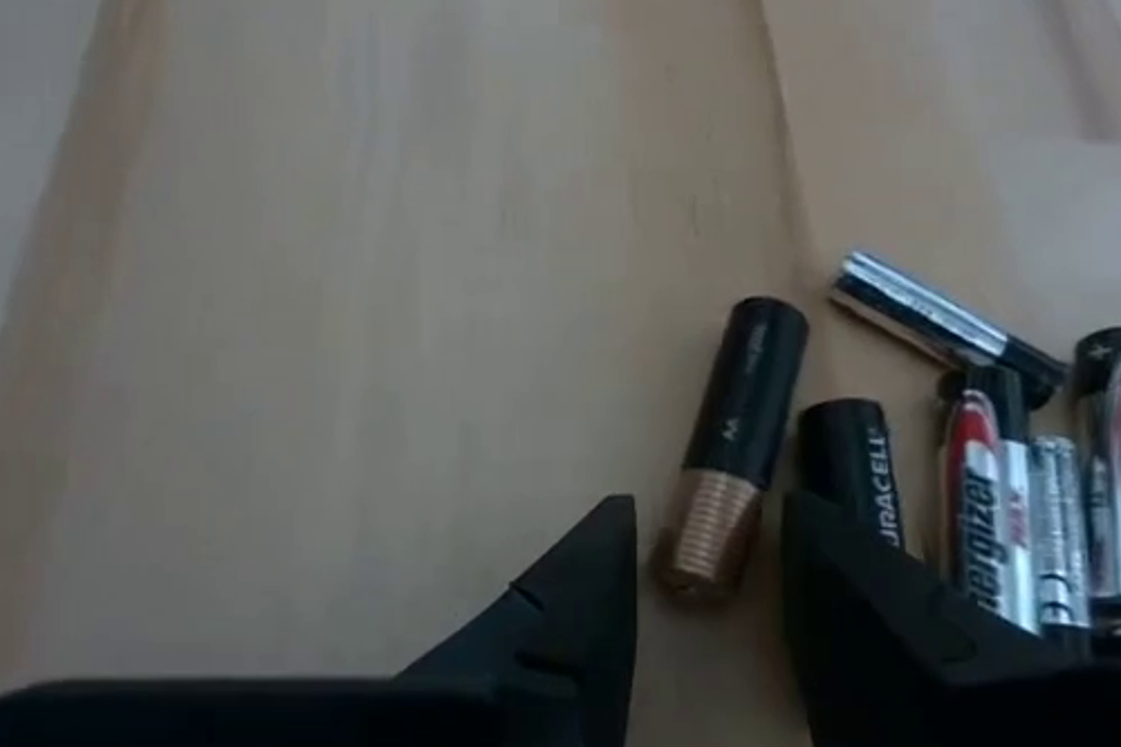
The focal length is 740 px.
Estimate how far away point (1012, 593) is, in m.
0.109
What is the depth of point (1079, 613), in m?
0.110
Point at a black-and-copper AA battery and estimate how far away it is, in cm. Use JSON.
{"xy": [846, 449], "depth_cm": 11.5}
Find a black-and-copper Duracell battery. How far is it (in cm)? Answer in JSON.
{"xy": [736, 440], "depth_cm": 11.2}
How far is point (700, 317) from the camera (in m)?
0.132
